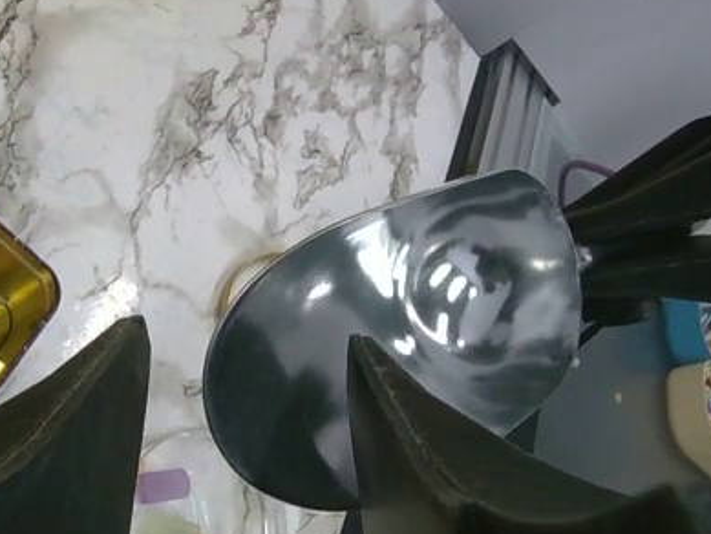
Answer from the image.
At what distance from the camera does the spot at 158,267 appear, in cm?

36.6

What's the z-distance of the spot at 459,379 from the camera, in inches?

6.9

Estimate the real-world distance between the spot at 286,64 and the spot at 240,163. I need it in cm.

10.2

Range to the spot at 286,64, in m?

0.497

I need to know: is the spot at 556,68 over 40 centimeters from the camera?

Yes.

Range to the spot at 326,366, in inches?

6.5

